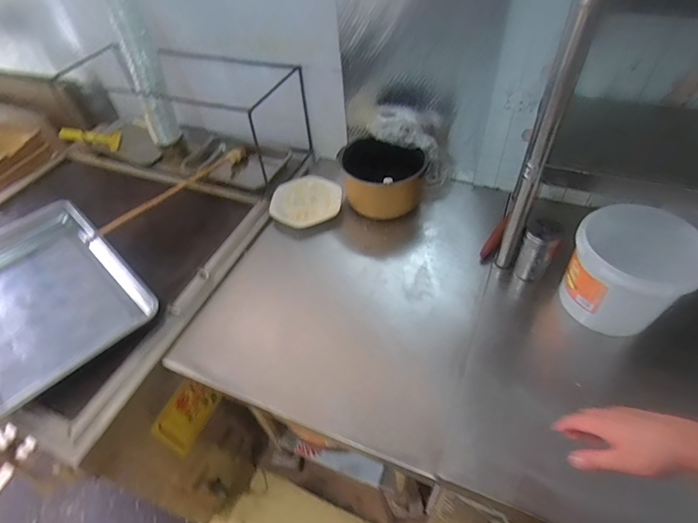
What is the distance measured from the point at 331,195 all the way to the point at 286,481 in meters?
1.037

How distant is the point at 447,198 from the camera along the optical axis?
109.4 cm

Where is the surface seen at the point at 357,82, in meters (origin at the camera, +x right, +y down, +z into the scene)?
(0.023, -0.465, 1.047)

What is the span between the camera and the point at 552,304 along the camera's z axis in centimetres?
87.1

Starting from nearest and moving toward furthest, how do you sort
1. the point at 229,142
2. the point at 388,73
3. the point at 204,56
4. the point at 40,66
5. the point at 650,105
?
the point at 650,105 → the point at 388,73 → the point at 204,56 → the point at 229,142 → the point at 40,66

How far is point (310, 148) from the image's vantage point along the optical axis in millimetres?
1262

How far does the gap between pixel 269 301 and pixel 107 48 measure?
105.4cm

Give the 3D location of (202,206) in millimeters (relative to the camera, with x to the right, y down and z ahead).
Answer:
(-411, -155, 1124)

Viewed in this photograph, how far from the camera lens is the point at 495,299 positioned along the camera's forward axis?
2.951 feet

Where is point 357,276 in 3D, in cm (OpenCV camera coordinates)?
(2.1, 3.7, 96.9)

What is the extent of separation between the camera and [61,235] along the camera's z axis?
1.131 m

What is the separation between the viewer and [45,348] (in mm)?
872

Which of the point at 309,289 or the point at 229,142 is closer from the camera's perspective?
the point at 309,289

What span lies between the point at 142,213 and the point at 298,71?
0.563 meters

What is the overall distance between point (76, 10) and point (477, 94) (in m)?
1.232

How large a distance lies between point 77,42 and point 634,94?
5.213 ft

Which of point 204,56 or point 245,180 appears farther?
point 245,180

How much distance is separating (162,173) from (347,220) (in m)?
0.597

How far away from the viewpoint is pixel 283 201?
3.765 ft

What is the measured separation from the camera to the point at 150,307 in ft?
2.919

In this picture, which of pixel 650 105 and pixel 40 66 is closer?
pixel 650 105

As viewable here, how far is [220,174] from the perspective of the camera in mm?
1179

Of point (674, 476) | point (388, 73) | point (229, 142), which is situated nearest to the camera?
point (674, 476)
